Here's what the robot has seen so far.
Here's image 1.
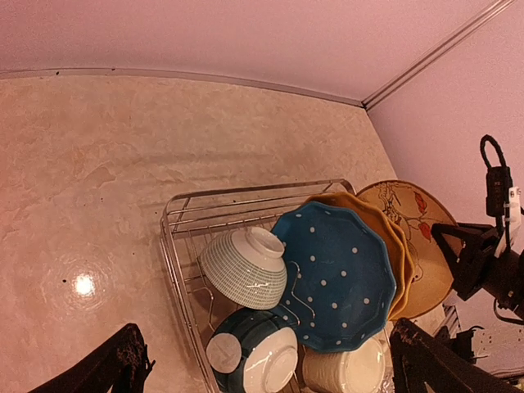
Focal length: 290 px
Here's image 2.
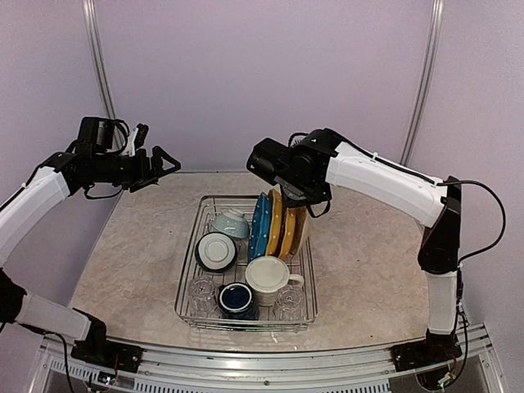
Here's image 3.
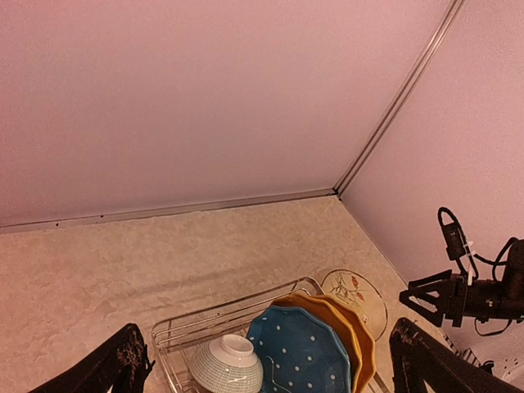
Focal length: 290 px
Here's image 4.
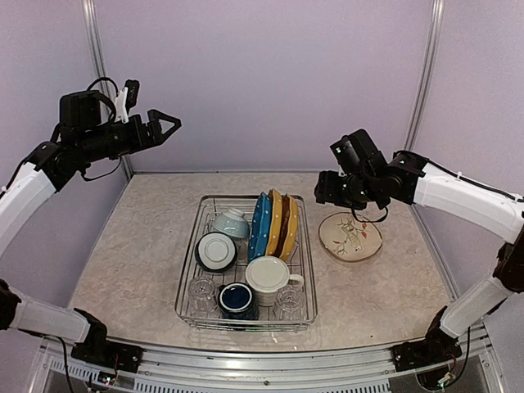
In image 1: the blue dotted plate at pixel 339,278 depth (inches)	13
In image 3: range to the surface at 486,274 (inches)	25
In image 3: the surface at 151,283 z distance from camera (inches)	19
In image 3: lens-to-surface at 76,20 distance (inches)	11
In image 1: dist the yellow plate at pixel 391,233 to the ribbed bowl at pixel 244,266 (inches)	7
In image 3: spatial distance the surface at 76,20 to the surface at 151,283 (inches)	18
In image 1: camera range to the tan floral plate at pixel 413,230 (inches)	14
